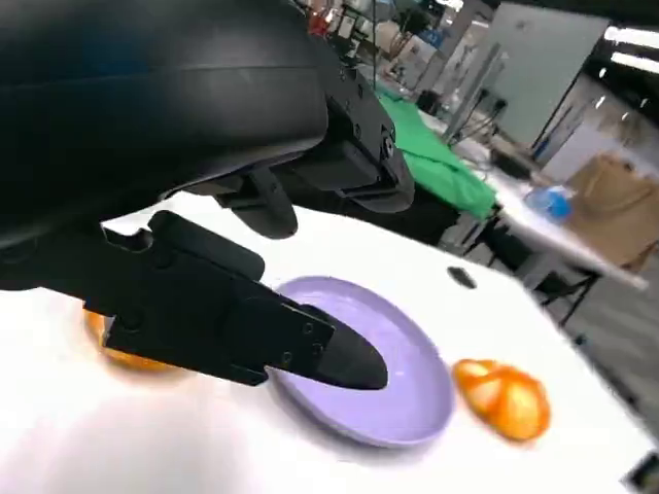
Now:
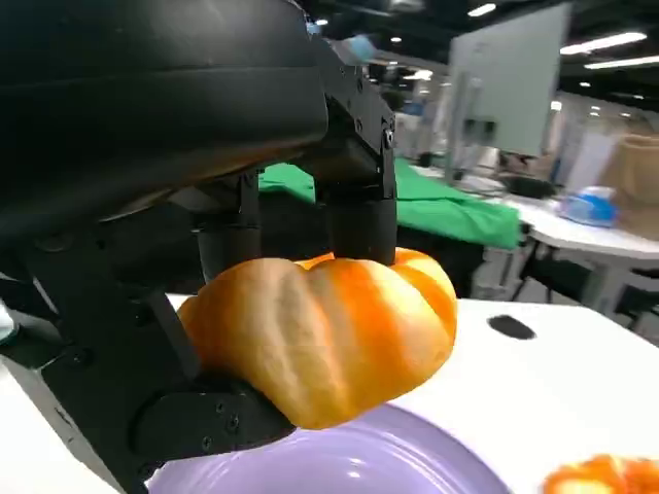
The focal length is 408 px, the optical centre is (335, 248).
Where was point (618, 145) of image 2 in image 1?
[593, 158]
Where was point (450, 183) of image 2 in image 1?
[449, 142]
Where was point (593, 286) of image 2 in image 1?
[528, 264]
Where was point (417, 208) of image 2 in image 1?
[420, 165]
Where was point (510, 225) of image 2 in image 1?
[485, 200]
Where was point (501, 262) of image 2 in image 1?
[468, 227]
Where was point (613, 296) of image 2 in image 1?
[541, 277]
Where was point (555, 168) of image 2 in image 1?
[542, 146]
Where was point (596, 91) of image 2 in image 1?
[611, 81]
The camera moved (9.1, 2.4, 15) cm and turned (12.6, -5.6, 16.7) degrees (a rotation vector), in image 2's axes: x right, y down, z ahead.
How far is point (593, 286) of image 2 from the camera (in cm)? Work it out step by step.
Same point in image 1: (528, 264)
Lens distortion: small
Without the rotation = (528, 264) rotated by (-12.6, 5.6, -16.7) degrees = (593, 291)
Parallax in y = 291 - 286 = 5 px, too small to triangulate
Estimated depth: about 96.4 cm
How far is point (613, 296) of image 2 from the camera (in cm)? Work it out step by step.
Same point in image 1: (541, 277)
Lens distortion: small
Without the rotation = (541, 277) rotated by (-12.6, 5.6, -16.7) degrees = (613, 300)
Parallax in y = 300 - 296 = 4 px, too small to triangulate
Estimated depth: about 95.4 cm
